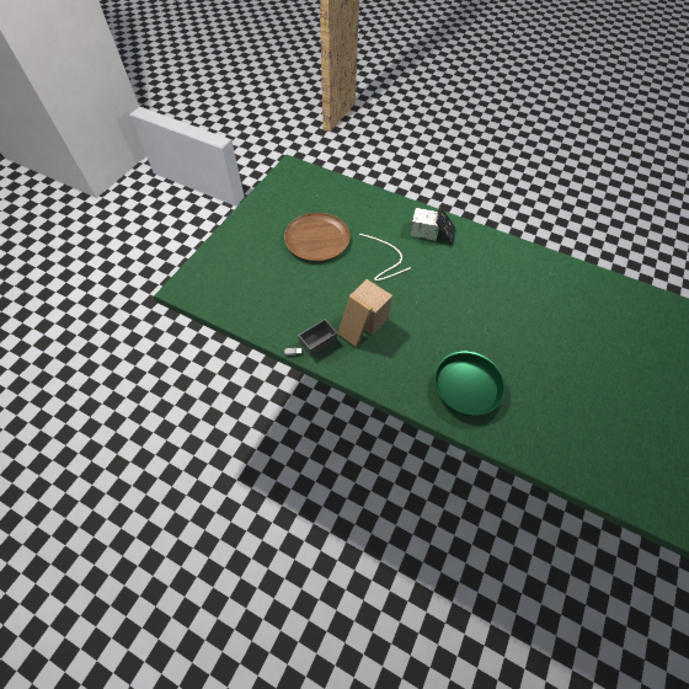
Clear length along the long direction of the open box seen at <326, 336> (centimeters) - 6.9 centimetres
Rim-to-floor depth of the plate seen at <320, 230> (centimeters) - 1.0 centimetres
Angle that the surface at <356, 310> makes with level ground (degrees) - 66 degrees
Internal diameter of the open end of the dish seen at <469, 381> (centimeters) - 14.2 centimetres
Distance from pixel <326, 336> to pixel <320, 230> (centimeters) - 33.2 centimetres
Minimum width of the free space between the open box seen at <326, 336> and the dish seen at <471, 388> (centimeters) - 22.7 centimetres
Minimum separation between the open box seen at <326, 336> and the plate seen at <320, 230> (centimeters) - 19.0 centimetres
